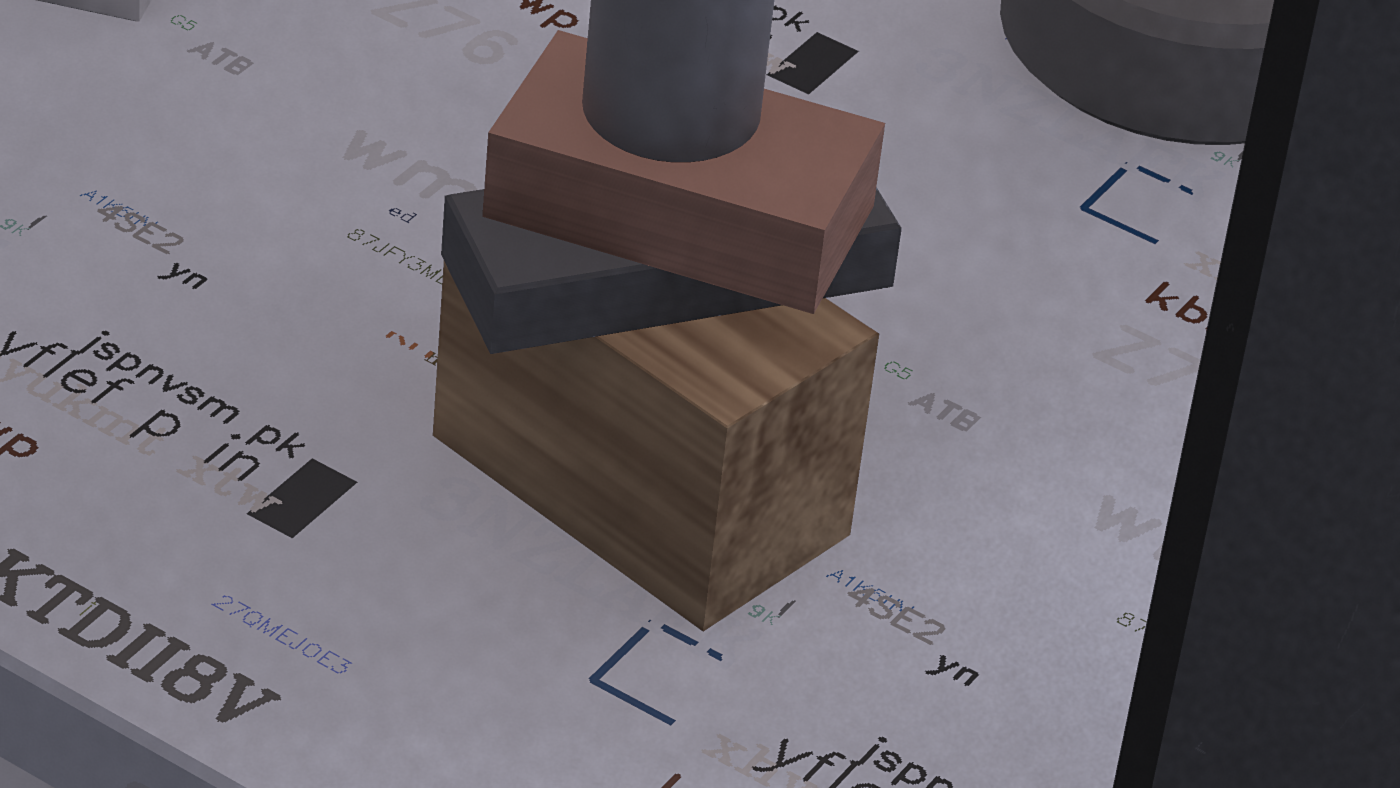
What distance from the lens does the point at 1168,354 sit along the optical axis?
1014 mm

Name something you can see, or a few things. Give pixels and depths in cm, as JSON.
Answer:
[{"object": "block", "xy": [690, 212], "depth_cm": 89.4}]

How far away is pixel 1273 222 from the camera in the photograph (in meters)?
0.586

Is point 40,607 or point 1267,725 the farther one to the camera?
point 40,607

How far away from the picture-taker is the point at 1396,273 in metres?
0.608

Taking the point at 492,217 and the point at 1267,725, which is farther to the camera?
the point at 492,217

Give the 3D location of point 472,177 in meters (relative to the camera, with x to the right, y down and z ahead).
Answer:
(-0.052, -0.049, 1.041)

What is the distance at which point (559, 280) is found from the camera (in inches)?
35.44

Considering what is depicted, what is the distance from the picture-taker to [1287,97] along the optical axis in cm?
57.5

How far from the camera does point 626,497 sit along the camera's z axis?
931 mm

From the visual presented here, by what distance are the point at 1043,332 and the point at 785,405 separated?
123 millimetres

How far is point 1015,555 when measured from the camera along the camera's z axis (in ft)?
3.145

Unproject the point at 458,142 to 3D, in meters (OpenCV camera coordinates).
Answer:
(-0.055, -0.058, 1.050)

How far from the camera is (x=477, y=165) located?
104.4cm

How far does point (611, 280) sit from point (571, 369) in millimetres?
28

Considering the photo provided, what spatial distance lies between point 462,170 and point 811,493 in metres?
0.149

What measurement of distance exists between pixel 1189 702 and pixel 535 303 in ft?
0.928

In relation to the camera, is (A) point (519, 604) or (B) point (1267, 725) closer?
(B) point (1267, 725)
